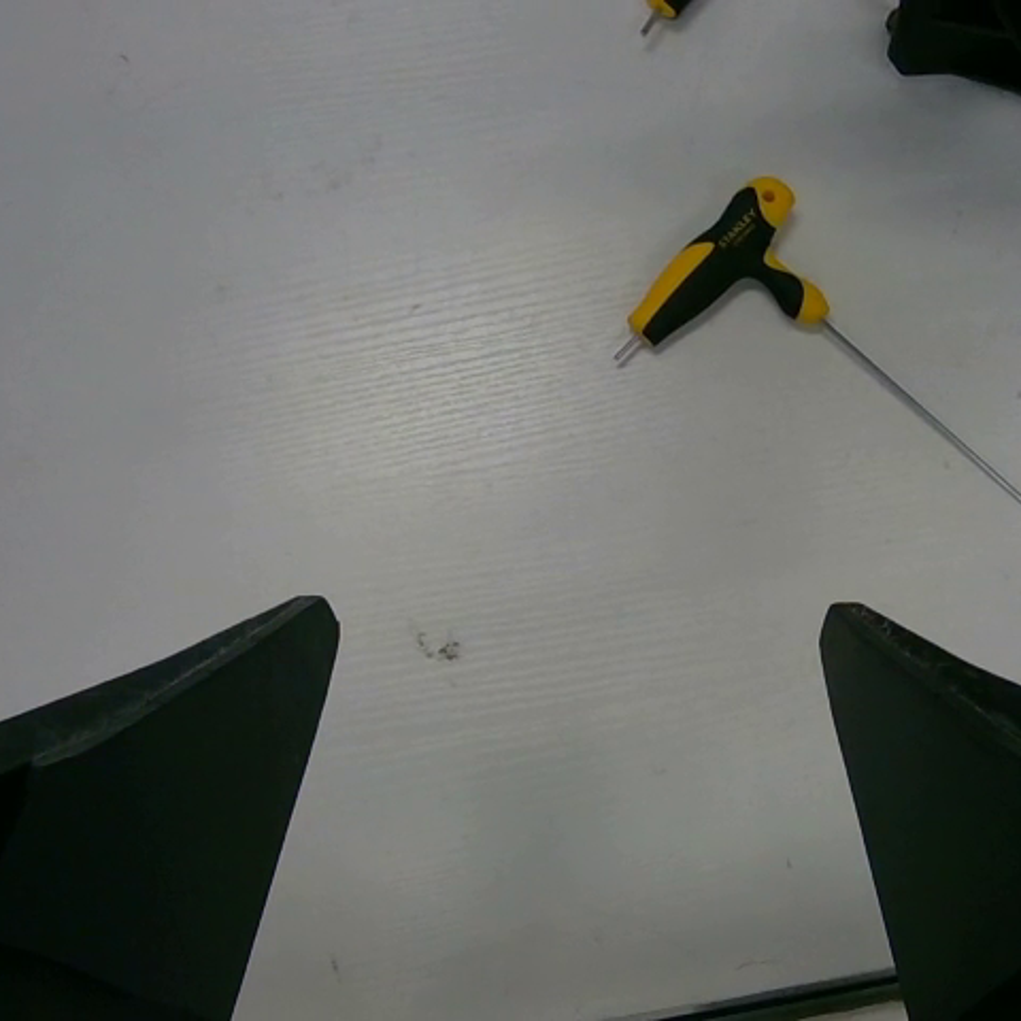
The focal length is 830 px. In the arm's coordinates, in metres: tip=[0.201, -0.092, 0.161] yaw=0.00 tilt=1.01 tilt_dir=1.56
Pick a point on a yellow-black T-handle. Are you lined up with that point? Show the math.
Yellow-black T-handle: at (732, 254)
Where the gripper would land, going straight down: (591, 622)
Gap right in the image ≈ 0.051 m
Gap up in the image ≈ 0.132 m
Image right, in the arm's axes = (cos(yaw), sin(yaw)) = (cos(0.00), sin(0.00)) = (1.000, 0.000)
Image up, in the arm's axes = (-sin(yaw), cos(yaw)) = (0.000, 1.000)
Move = gap right · image right + gap up · image up = 0.051 · (1.000, 0.000) + 0.132 · (0.000, 1.000) = (0.051, 0.132) m
New position = tip + move = (0.201, -0.092) + (0.051, 0.132) = (0.252, 0.040) m
Length of the move = √(0.051² + 0.132²) = 0.142 m
Lined up (within 0.02 m)? 0.142 ≥ 0.02, so no
